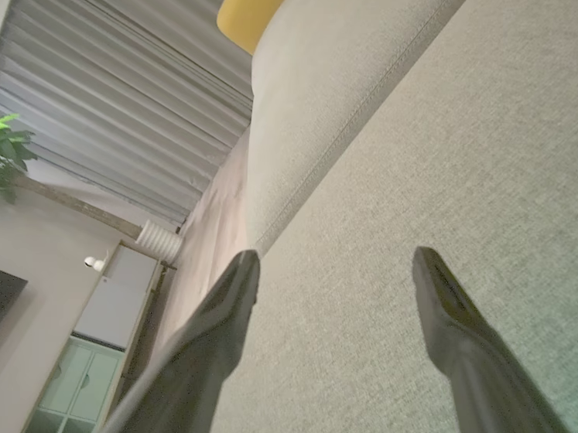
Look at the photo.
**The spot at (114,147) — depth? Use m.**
3.86 meters

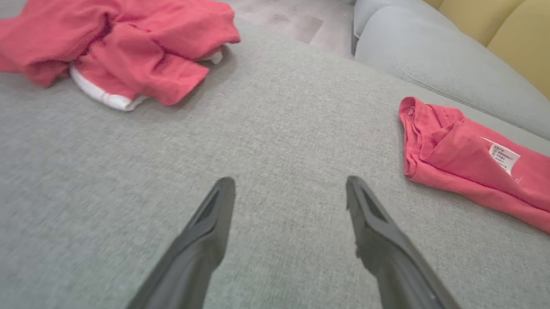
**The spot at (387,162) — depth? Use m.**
0.21 meters

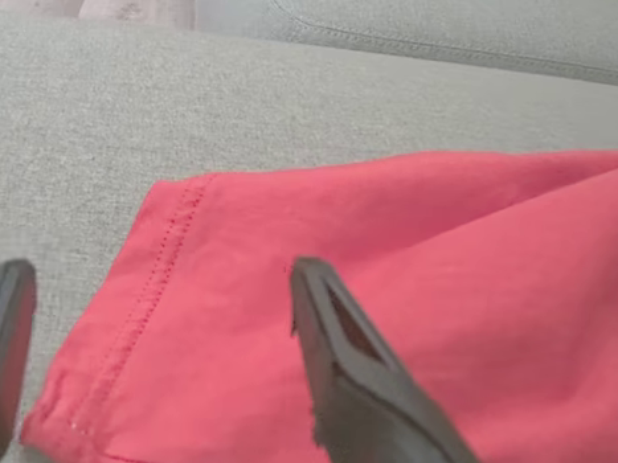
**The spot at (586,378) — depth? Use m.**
0.19 meters

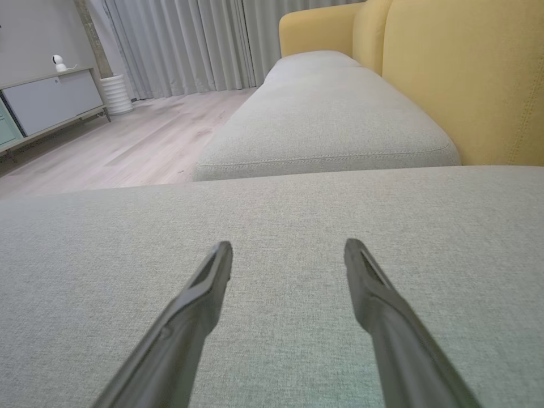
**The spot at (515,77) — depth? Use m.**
0.43 meters

